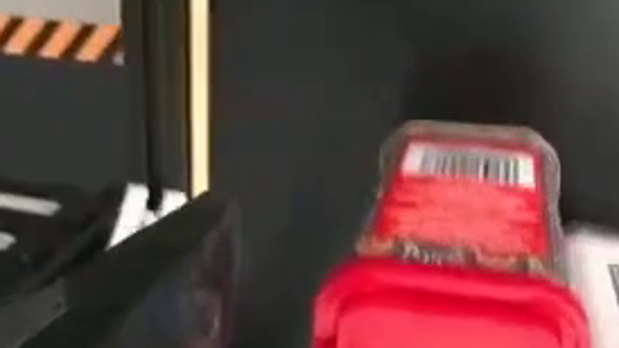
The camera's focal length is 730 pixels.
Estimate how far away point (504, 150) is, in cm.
18.3
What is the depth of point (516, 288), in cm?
12.5
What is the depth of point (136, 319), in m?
0.07
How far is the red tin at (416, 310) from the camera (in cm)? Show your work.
Physical size ~ 4.8 cm
Edge pixels: (313, 309), (586, 314)
Size in pixels = sqrt((586 - 313)**2 + (314 - 309)**2) = 273 px
Depth = focal length * physical size / size in pixels = 730 * 4.8 / 273 = 12.8 cm
